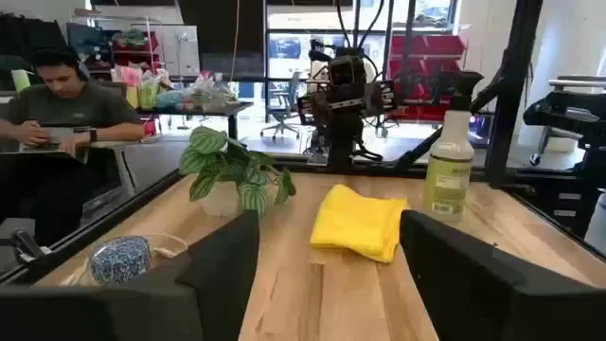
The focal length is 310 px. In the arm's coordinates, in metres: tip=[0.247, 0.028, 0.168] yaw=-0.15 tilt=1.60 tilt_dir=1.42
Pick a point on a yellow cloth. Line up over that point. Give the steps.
Yellow cloth: pixel (356, 225)
Going straight down, the gripper lands: below the image
Offset right in the image: about 0.066 m
Offset up in the image: about 0.300 m
Image right, in the arm's axes = (cos(yaw), sin(yaw)) = (cos(-0.15), sin(-0.15)) = (0.989, -0.149)
Image up, in the arm's axes = (-sin(yaw), cos(yaw)) = (0.149, 0.989)
Move = offset right * image right + offset up * image up = 0.066 * (0.989, -0.149) + 0.300 * (0.149, 0.989) = (0.110, 0.287) m
New position = tip + move = (0.247, 0.028) + (0.110, 0.287) = (0.357, 0.315) m
Length of the move = sqrt(0.110^2 + 0.287^2) = 0.307 m
Lined up before moving (within 0.02 m)? 0.307 >= 0.02, so no
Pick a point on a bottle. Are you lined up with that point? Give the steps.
Bottle: pixel (451, 152)
Going straight down, the gripper lands: below the image
Offset right in the image: about 0.207 m
Offset up in the image: about 0.347 m
Image right, in the arm's axes = (cos(yaw), sin(yaw)) = (cos(-0.15), sin(-0.15)) = (0.989, -0.149)
Image up, in the arm's axes = (-sin(yaw), cos(yaw)) = (0.149, 0.989)
Move = offset right * image right + offset up * image up = 0.207 * (0.989, -0.149) + 0.347 * (0.149, 0.989) = (0.256, 0.312) m
New position = tip + move = (0.247, 0.028) + (0.256, 0.312) = (0.503, 0.340) m
Length of the move = sqrt(0.256^2 + 0.312^2) = 0.404 m
Lined up (within 0.02 m)? 0.404 >= 0.02, so no
